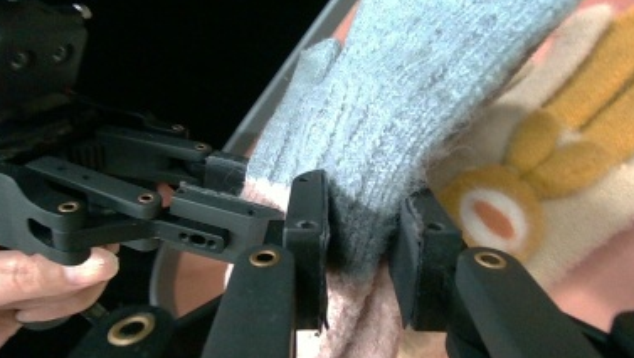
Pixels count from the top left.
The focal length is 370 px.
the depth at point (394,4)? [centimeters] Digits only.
11.9

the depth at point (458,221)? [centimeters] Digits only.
13.3

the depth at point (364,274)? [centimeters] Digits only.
9.0

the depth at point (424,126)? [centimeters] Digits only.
8.9

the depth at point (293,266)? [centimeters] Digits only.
6.5

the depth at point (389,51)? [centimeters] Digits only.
10.7

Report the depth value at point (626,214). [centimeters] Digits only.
12.7

